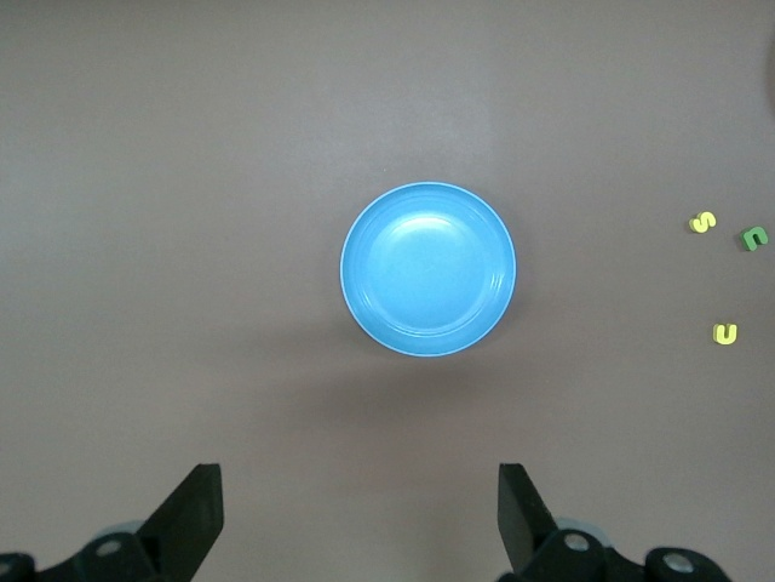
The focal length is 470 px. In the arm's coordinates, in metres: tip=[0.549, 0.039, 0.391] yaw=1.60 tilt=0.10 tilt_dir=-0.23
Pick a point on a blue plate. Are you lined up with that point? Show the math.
Blue plate: at (429, 260)
Spot straight below the gripper: (391, 287)
Gap right in the picture ≈ 0.045 m
Gap up in the picture ≈ 0.031 m
Picture right, in the arm's axes = (cos(yaw), sin(yaw)) = (cos(1.60), sin(1.60)) = (-0.029, 1.000)
Picture up, in the arm's axes = (-sin(yaw), cos(yaw)) = (-1.000, -0.029)
Move = gap right × picture right + gap up × picture up = 0.045 × (-0.029, 1.000) + 0.031 × (-1.000, -0.029) = (-0.032, 0.044) m
New position = tip + move = (0.549, 0.039) + (-0.032, 0.044) = (0.517, 0.083) m
Distance to move = √((-0.032)² + 0.044²) = 0.054 m
Lined up (within 0.02 m)? 0.054 ≥ 0.02, so no
